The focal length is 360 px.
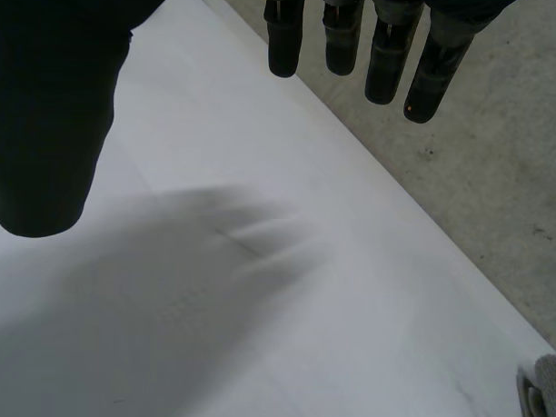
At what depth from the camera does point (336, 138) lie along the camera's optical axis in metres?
0.572

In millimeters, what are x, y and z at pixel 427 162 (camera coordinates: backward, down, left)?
(-635, -82, -264)

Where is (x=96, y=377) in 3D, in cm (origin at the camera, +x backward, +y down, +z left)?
(-12.1, 5.8, 6.2)

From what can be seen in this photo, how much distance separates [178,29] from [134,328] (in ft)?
1.300

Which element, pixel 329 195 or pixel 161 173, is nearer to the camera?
pixel 161 173

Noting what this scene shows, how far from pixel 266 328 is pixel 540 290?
572 millimetres

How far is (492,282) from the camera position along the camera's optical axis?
23.80 inches

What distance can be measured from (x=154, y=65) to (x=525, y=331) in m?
0.605

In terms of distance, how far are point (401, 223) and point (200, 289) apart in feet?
1.191

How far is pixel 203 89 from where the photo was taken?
0.348 metres

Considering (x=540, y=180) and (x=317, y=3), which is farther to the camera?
(x=317, y=3)

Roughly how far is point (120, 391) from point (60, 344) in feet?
0.085

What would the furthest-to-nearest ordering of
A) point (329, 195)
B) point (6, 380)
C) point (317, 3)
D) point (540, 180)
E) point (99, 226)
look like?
1. point (317, 3)
2. point (540, 180)
3. point (329, 195)
4. point (99, 226)
5. point (6, 380)

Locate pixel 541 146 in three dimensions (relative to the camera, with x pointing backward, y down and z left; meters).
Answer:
(-0.548, -0.094, -0.401)

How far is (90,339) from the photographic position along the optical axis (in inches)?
5.01

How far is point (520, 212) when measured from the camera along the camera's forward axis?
22.53 inches

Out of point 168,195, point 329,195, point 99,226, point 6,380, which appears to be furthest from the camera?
point 329,195

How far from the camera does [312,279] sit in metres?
0.248

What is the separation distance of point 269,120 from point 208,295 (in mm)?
278

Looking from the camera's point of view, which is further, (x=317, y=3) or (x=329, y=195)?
(x=317, y=3)

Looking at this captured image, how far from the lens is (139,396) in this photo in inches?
4.95

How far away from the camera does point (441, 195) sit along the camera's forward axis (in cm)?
63.0

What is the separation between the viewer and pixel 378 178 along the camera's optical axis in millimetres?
577
